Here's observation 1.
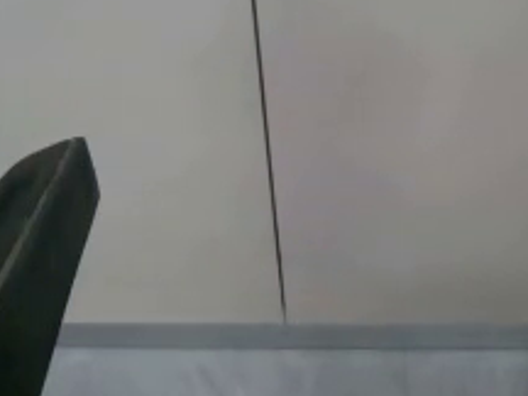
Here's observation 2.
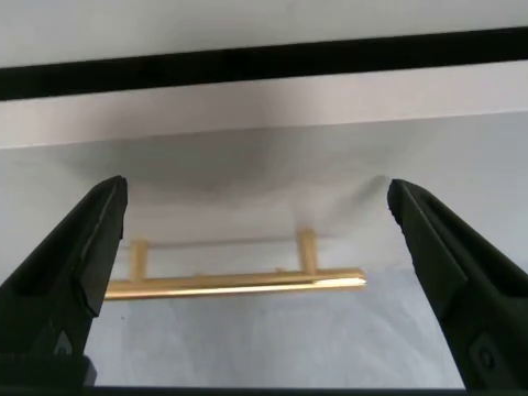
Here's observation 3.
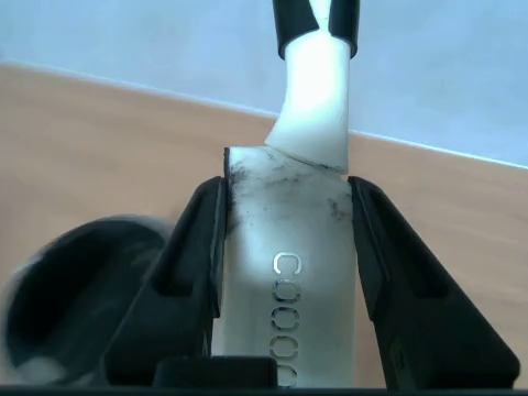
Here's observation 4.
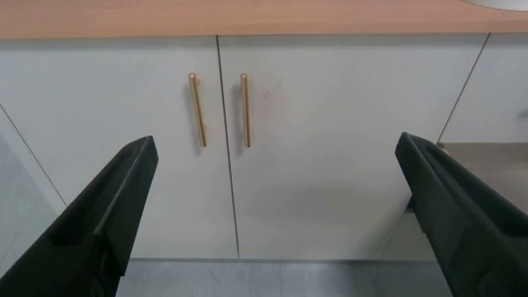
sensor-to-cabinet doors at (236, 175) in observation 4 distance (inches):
27.7
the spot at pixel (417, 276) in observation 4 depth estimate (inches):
40.7
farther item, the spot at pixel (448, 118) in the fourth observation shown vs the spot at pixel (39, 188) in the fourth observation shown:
spot at pixel (39, 188) in the fourth observation shown
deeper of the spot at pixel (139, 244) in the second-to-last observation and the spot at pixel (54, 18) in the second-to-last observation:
spot at pixel (54, 18) in the second-to-last observation
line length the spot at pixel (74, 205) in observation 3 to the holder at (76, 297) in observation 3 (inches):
16.0
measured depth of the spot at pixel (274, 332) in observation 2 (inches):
22.8
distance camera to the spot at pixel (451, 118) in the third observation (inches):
21.9
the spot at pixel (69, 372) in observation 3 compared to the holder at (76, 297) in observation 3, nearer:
spot at pixel (69, 372) in observation 3
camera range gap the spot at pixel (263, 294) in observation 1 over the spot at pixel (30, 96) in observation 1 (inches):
6.2
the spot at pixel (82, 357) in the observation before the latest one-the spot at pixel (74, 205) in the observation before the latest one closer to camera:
spot at pixel (82, 357) in the observation before the latest one
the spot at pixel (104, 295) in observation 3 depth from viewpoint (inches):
10.6
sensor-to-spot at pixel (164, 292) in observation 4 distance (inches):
39.5
